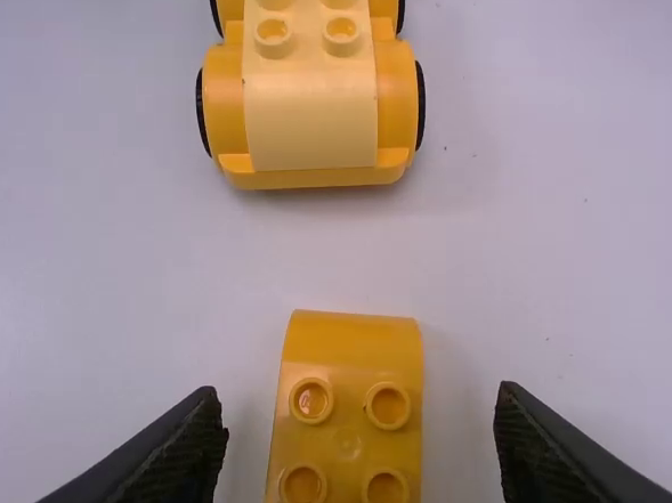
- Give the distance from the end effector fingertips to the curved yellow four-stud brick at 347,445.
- 0.7 cm
